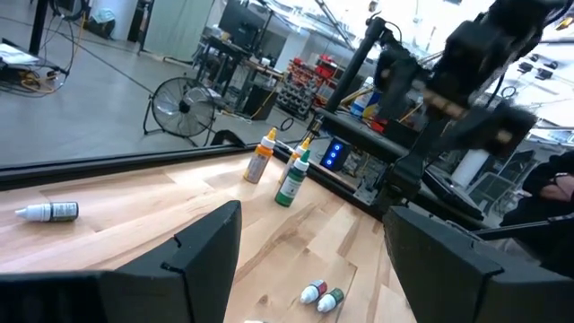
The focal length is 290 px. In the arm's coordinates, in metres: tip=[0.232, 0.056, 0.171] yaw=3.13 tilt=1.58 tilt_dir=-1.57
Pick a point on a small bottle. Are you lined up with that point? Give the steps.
Small bottle: at (48, 212)
Where the gripper would land if lowered vertically: below the picture
Offset right in the picture: about -0.200 m
Offset up in the picture: about 0.165 m
Picture right, in the arm's axes = (cos(yaw), sin(yaw)) = (cos(3.13), sin(3.13)) = (-1.000, 0.012)
Picture up, in the arm's axes = (-sin(yaw), cos(yaw)) = (-0.012, -1.000)
Move = offset right * picture right + offset up * picture up = -0.200 * (-1.000, 0.012) + 0.165 * (-0.012, -1.000) = (0.198, -0.167) m
New position = tip + move = (0.232, 0.056) + (0.198, -0.167) = (0.430, -0.111) m
Length of the move = sqrt(0.198^2 + (-0.167)^2) = 0.259 m
Lined up (within 0.02 m)? 0.259 >= 0.02, so no
